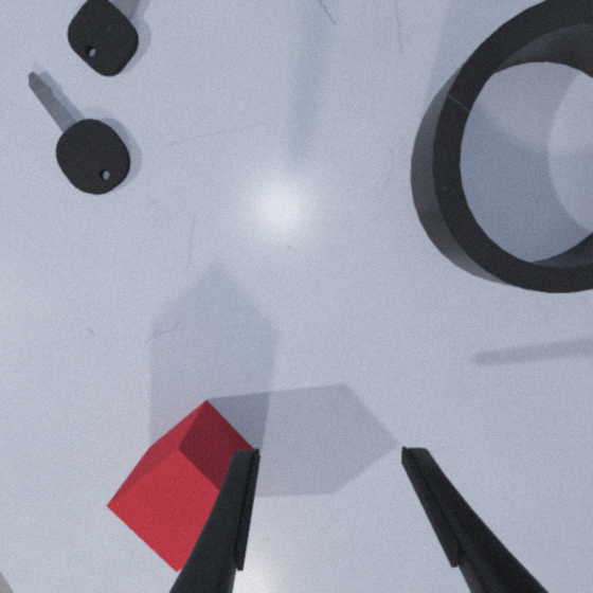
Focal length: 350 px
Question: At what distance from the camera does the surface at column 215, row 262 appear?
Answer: 5.7in.

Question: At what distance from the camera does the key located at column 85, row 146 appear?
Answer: 5.4in.

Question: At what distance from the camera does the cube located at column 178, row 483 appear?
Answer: 4.8in.

